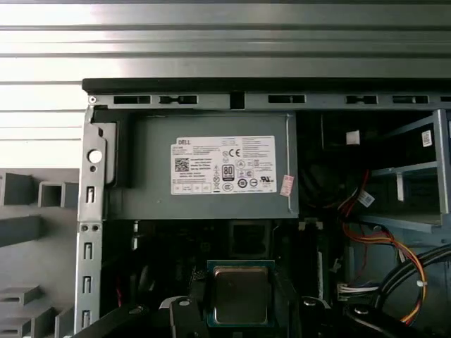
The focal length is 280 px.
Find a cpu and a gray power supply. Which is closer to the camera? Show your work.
Cpu: at (241, 294), depth ≈ 14.8 cm
Gray power supply: at (212, 170), depth ≈ 20.7 cm
Compare the depths: 14.8 < 20.7
Closer: cpu
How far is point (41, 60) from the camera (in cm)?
37.7
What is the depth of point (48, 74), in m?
0.376
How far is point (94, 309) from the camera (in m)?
0.182
